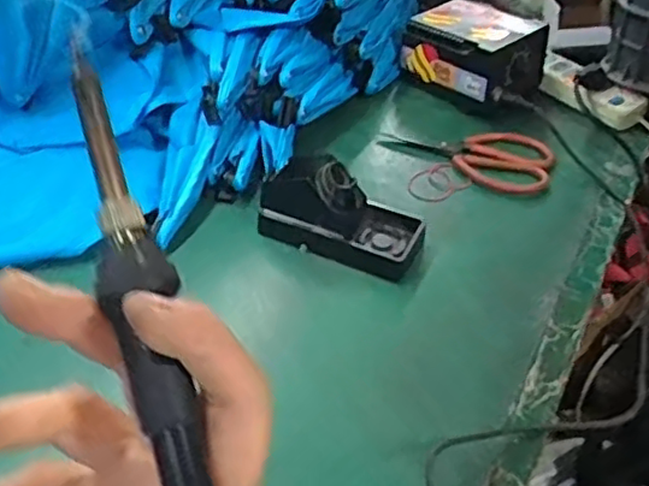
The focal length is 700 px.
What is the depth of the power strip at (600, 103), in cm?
81.4
